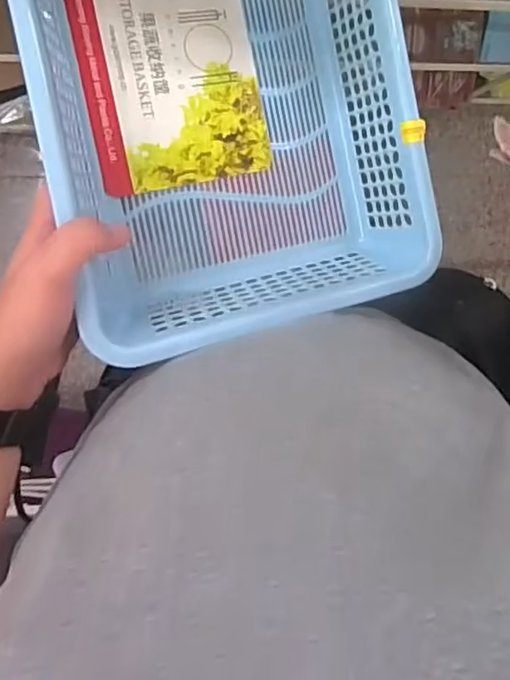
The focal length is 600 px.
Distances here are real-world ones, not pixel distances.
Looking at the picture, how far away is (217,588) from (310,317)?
0.676ft

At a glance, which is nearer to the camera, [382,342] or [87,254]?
[87,254]

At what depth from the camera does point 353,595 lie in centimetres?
23.9

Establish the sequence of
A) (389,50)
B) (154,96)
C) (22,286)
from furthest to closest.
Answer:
(154,96) → (389,50) → (22,286)

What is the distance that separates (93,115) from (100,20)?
73 mm

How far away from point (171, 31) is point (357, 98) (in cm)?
15.8

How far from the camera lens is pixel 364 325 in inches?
16.66

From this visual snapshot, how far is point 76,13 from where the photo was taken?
1.387ft

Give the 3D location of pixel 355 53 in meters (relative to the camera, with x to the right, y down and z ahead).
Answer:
(0.081, -0.235, 0.439)

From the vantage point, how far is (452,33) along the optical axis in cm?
123.9

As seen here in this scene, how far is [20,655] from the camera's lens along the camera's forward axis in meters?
0.241

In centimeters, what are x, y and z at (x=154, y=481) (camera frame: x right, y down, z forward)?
(-4.3, 5.8, 31.1)

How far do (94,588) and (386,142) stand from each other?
345 mm

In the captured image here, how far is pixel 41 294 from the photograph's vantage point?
360mm

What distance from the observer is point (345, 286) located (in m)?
0.441

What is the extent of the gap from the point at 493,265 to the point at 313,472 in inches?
53.42

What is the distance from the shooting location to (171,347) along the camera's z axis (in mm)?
404

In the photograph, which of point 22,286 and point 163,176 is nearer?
point 22,286

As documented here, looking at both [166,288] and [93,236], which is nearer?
[93,236]

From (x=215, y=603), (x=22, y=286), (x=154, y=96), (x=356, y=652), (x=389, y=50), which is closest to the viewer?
(x=356, y=652)

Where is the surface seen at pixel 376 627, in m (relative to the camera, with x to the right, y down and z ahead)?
(0.044, 0.091, 0.227)

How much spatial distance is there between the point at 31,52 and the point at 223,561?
11.74 inches

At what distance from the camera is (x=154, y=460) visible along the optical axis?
0.326 metres
